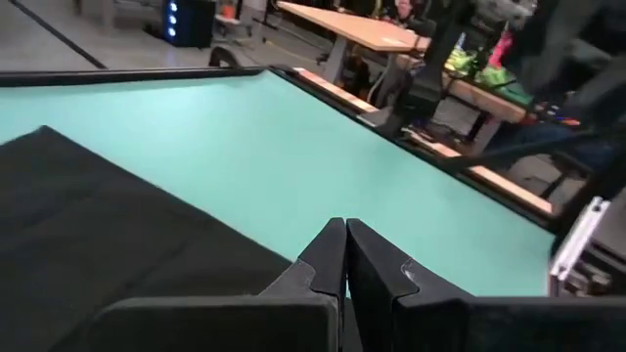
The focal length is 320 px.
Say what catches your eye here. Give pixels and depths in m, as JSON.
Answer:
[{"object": "cloth", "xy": [116, 244], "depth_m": 0.297}]

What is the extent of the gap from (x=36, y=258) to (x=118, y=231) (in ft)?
0.208

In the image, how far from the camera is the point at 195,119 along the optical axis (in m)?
0.529

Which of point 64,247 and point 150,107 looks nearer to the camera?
point 64,247

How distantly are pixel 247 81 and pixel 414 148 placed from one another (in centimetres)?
41.8

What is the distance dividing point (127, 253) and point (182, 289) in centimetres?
6.4

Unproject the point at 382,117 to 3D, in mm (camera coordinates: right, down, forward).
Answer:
(160, -144, 756)

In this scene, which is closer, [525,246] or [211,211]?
[211,211]

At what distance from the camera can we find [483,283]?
44.0cm

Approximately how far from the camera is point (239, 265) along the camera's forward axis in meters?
0.328

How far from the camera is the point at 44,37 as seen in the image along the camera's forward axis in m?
2.216

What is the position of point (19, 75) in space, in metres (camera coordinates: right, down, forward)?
(-0.426, -0.147, 0.451)

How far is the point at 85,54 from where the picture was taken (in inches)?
86.33

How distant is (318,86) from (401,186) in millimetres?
393

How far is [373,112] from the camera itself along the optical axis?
787mm

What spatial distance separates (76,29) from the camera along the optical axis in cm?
242.5

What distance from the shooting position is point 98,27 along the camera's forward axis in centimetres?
258.1

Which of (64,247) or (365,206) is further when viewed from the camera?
(365,206)
